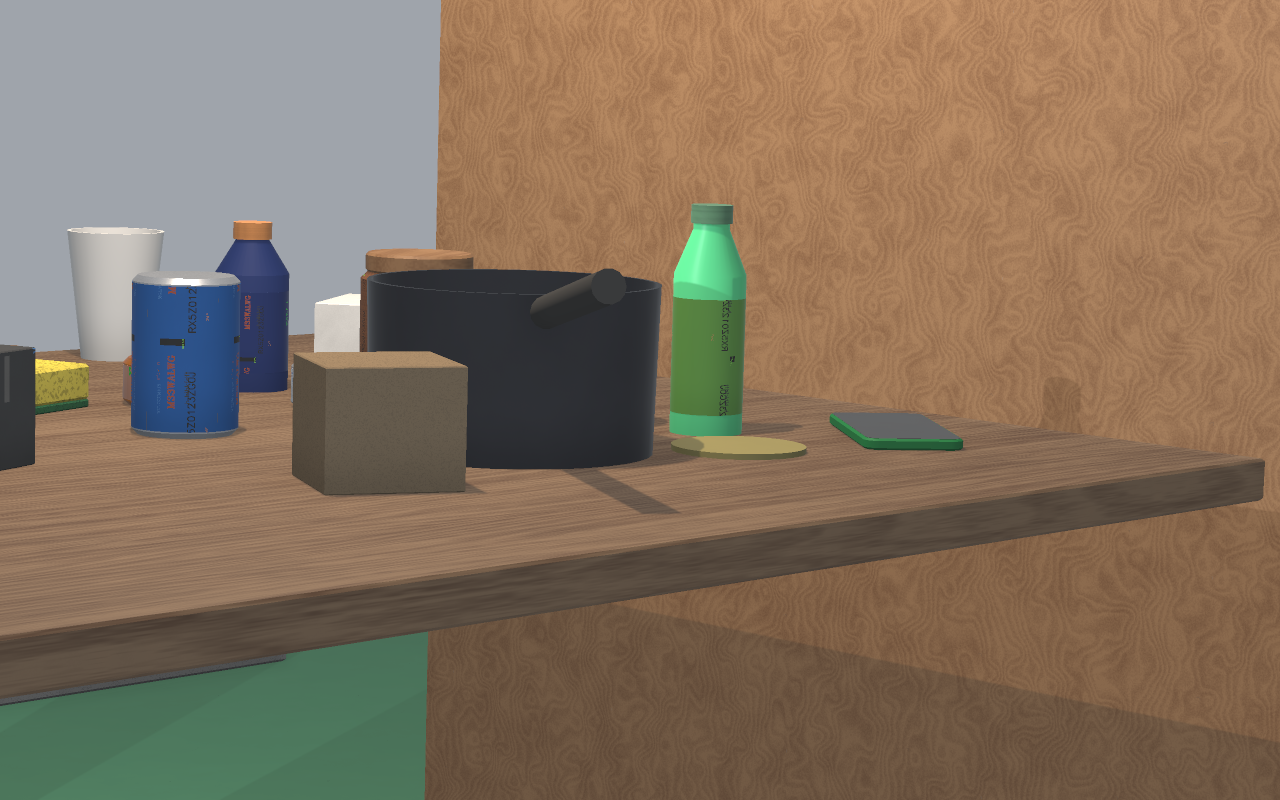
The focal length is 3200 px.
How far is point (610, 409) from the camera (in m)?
2.109
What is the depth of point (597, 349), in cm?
209.5
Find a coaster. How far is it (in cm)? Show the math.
Location: (738, 447)
Edges: (671, 448), (806, 448)
Size in pixels = 806 - 671 = 135 px
Actual size ≈ 9.5 cm
Depth = focal length × actual size / size in pixels = 3200 × 9.5 / 135 = 225.2 cm
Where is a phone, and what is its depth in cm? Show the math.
Location: (895, 431)
Edges: (840, 430), (951, 432)
Size in pixels = √((951 - 840)² + (432 - 430)²) = 111 px
Actual size ≈ 8.0 cm
Depth = focal length × actual size / size in pixels = 3200 × 8.0 / 111 = 230.6 cm
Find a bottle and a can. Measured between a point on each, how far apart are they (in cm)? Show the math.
Bottle: at (260, 307), depth ≈ 245.4 cm
Can: at (185, 354), depth ≈ 217.7 cm
Difference in the image plane ≈ 4.4 cm
Depth difference = 245.4 - 217.7 = 27.7 cm
Straight-line distance = √(difference in the image plane² + depth difference²) = √(4.4² + 27.7²) = 28.0 cm
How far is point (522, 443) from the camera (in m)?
2.086
